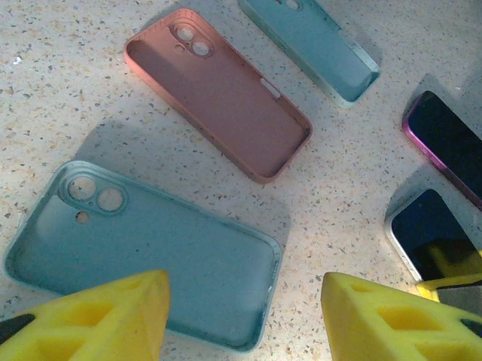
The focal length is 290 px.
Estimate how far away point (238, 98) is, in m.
0.239
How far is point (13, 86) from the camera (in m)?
0.187
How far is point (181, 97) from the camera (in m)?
0.222
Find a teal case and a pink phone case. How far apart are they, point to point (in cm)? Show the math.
Teal case: at (101, 227), depth ≈ 17.6 cm
Pink phone case: at (179, 56), depth ≈ 23.3 cm
Offset in the image plane ≈ 13.2 cm
Depth offset = 23.3 - 17.6 = 5.7 cm
Straight-line distance = sqrt(offset in the image plane^2 + depth offset^2) = sqrt(13.2^2 + 5.7^2) = 14.4 cm
